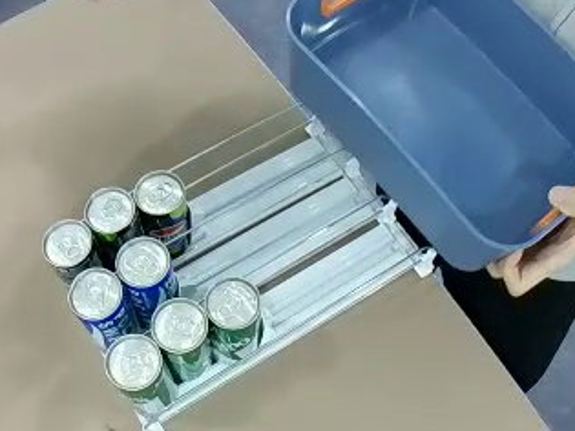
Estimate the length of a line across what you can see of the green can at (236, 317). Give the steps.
True span ≈ 4.6 cm
Edges: (210, 320), (260, 316)
Apparent span = √((260 − 210)² + (320 − 316)²) = 50 px
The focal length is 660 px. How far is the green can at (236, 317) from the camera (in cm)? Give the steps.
Depth = focal length × true span / apparent span = 660 × 4.6 / 50 = 60.7 cm
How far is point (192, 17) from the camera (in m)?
0.90
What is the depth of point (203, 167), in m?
0.81
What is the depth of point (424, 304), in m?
0.75
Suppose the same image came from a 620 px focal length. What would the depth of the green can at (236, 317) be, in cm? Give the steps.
Depth = focal length × true span / apparent span = 620 × 4.6 / 50 = 57.0 cm
